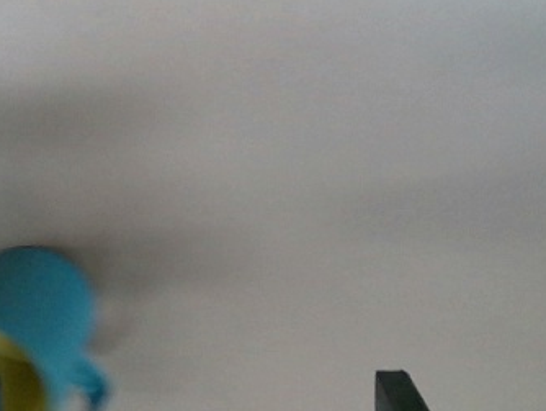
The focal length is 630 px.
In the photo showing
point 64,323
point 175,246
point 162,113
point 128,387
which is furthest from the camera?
point 128,387

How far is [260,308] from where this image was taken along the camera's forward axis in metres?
0.381

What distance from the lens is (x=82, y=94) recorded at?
33.4 centimetres

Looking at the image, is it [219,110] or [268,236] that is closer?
[219,110]

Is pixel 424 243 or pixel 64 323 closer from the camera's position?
pixel 64 323

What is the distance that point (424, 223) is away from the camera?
372 millimetres

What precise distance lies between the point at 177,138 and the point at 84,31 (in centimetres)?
7.6

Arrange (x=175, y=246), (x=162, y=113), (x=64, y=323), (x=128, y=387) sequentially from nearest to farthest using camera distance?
(x=64, y=323), (x=162, y=113), (x=175, y=246), (x=128, y=387)

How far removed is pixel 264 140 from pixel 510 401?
22.4cm

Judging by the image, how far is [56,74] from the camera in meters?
0.330

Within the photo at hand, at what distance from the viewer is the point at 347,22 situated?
336 millimetres

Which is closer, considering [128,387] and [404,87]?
[404,87]

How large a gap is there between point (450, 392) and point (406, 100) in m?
0.182

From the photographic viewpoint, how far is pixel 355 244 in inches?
14.69

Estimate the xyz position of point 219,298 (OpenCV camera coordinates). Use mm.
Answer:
(-32, 54, 378)

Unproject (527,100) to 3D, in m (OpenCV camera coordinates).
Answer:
(0.140, -0.058, 0.355)

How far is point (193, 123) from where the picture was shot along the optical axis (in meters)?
0.347

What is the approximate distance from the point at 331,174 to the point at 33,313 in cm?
17.3

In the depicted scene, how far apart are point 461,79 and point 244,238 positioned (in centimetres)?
15.0

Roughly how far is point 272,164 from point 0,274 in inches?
6.14

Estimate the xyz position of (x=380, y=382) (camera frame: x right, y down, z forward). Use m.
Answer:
(0.024, 0.040, 0.149)

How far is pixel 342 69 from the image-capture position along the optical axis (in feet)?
1.127

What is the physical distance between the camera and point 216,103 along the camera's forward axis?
345 mm
